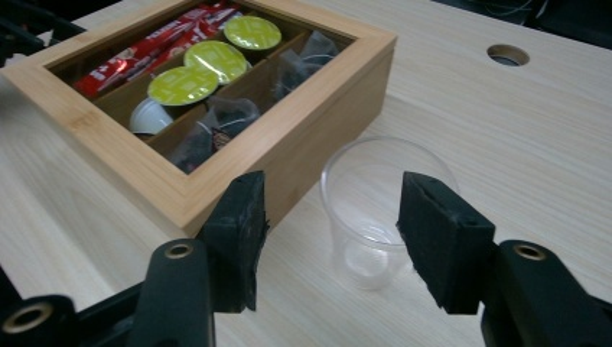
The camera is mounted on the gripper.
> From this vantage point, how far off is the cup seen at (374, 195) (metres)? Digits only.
0.202
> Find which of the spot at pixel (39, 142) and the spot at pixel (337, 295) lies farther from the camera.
spot at pixel (39, 142)
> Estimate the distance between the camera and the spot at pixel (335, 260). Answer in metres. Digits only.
0.227
